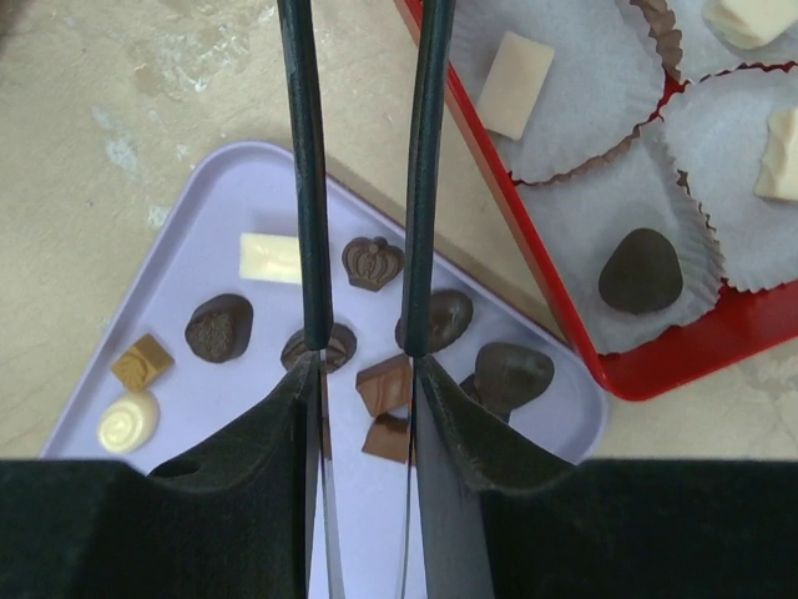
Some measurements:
Q1. How do I get the red box at x=754, y=321 to the location of the chocolate at x=641, y=277? Answer in camera directions: left/right, up/down, forward/back.
A1. left by 3.4 centimetres, up by 1.7 centimetres, forward by 1.7 centimetres

Q2. If the robot picked up the lilac tray at x=237, y=199, would it need to carry it left or right to reach the chocolate at x=641, y=277?
A2. right

Q3. Considering only the vertical axis of the image, is the red box at x=754, y=321 down or up from the lilac tray at x=237, y=199?
A3. down

